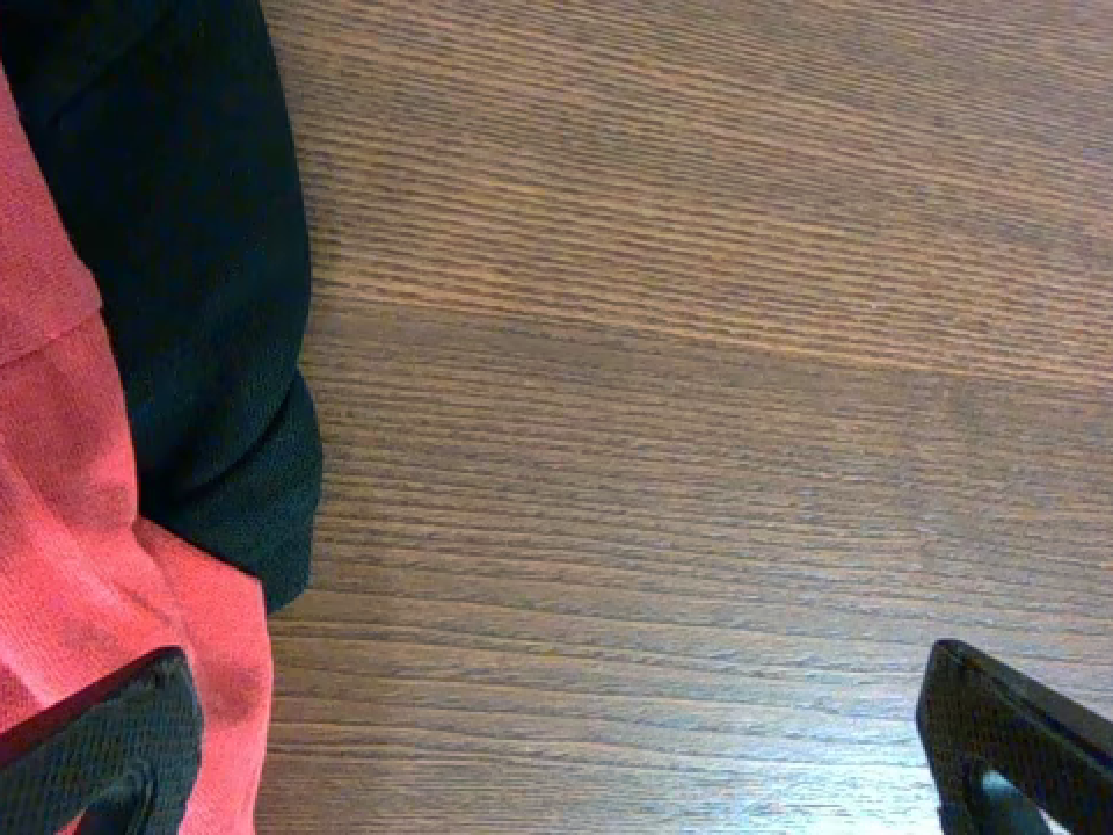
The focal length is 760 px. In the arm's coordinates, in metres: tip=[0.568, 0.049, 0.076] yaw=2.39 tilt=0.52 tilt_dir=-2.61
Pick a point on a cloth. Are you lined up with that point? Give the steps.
Cloth: at (3, 587)
Spot straight below the gripper: (503, 577)
Offset right in the image ≈ -0.083 m
Offset up in the image ≈ 0.007 m
Image right, in the arm's axes = (cos(yaw), sin(yaw)) = (cos(2.39), sin(2.39)) = (-0.731, 0.683)
Image up, in the arm's axes = (-sin(yaw), cos(yaw)) = (-0.683, -0.731)
Move = offset right × image right + offset up × image up = -0.083 × (-0.731, 0.683) + 0.007 × (-0.683, -0.731) = (0.056, -0.062) m
New position = tip + move = (0.568, 0.049) + (0.056, -0.062) = (0.624, -0.013) m
Length of the move = √(0.056² + (-0.062)²) = 0.084 m
Lined up (within 0.02 m)? 0.084 ≥ 0.02, so no
